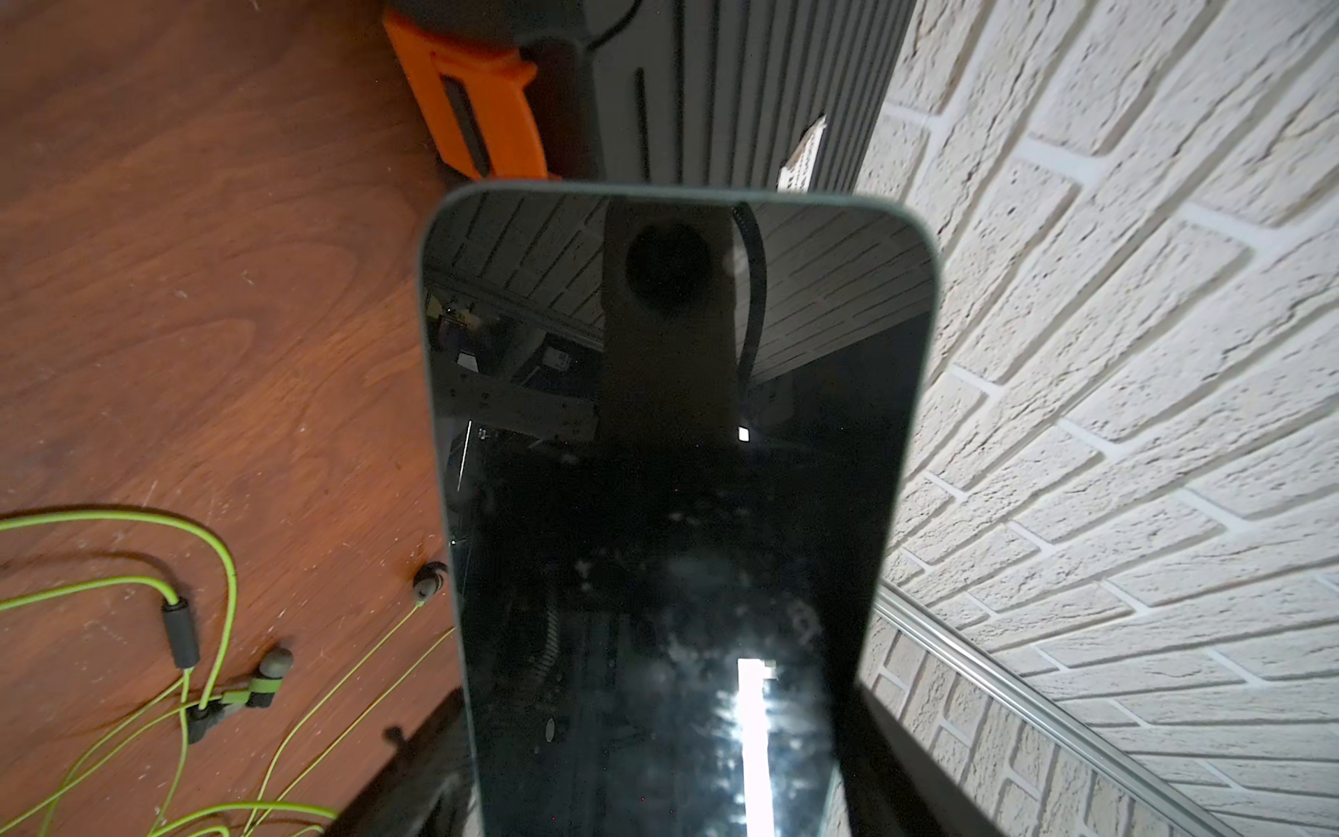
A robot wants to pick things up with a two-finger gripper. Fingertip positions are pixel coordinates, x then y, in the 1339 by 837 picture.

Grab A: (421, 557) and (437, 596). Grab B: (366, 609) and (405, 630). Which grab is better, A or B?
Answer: A

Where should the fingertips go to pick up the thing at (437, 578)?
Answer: [[423, 604], [425, 559]]

